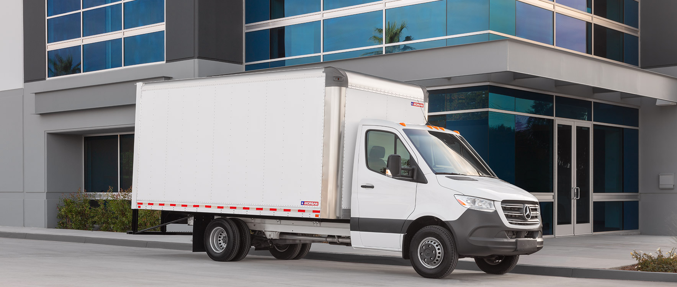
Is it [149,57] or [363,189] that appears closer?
[363,189]

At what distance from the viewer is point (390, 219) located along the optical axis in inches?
423

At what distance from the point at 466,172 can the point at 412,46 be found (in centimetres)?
699

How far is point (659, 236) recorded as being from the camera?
1981cm

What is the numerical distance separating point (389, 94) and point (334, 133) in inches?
56.3

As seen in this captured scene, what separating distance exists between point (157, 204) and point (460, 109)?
294 inches

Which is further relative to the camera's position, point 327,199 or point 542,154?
point 542,154

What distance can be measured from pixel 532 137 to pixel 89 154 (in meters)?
15.8

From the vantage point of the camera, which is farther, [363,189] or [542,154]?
[542,154]

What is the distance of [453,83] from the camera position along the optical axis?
654 inches

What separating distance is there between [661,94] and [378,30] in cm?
800

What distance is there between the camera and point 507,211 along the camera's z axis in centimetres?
1019

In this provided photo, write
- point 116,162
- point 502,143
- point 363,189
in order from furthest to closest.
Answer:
point 116,162
point 502,143
point 363,189

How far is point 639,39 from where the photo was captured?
2128cm

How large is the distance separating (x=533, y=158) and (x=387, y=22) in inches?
197

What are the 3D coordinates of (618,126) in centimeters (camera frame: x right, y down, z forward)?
(818, -49, 2041)

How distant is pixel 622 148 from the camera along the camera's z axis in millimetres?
20547

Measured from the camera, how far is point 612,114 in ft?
66.5

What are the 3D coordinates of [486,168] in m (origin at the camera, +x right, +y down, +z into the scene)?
(2.42, 0.42, 11.43)

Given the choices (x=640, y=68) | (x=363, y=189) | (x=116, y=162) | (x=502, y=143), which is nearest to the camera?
(x=363, y=189)

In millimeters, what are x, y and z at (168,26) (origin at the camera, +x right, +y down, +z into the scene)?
(-5112, -3533, 21000)

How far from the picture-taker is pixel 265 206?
11.7 meters

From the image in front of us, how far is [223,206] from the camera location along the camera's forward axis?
40.0 ft
